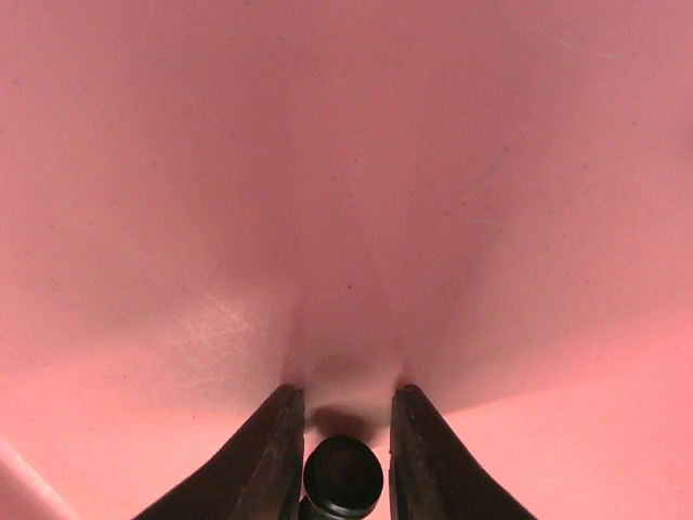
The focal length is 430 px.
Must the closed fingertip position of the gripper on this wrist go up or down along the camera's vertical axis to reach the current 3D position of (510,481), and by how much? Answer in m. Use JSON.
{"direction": "down", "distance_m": 0.020}

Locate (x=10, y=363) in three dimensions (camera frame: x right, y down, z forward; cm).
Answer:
(-7.1, 2.2, 8.8)

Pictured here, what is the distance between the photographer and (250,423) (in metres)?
0.069

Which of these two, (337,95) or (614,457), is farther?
(614,457)

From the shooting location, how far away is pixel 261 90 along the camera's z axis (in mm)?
66

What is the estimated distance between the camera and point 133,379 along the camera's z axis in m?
0.090

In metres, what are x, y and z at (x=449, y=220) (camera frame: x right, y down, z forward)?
(0.018, -0.007, 0.075)

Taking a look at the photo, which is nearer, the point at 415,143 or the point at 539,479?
the point at 415,143

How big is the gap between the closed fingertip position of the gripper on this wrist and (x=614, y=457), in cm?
6.3

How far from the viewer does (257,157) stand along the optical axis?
0.232ft

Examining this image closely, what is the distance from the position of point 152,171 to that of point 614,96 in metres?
0.076

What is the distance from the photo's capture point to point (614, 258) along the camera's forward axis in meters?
0.077

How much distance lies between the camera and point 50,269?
0.079m

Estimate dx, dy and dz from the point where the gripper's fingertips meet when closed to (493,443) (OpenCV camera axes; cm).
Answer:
(3.3, 0.9, 0.2)

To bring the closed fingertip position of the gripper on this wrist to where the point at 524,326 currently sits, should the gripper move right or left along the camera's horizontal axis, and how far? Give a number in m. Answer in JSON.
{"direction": "right", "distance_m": 0.034}

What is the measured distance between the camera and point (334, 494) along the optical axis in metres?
0.084

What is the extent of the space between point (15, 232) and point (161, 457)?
59mm

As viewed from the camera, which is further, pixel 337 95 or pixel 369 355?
pixel 369 355

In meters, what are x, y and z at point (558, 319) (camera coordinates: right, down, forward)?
(0.041, 0.012, 0.083)

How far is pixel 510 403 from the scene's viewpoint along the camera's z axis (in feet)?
0.301

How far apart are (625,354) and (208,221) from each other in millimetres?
87

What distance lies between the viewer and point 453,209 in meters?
0.074

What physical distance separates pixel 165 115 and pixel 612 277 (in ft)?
0.276

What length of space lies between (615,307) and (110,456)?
0.381 feet
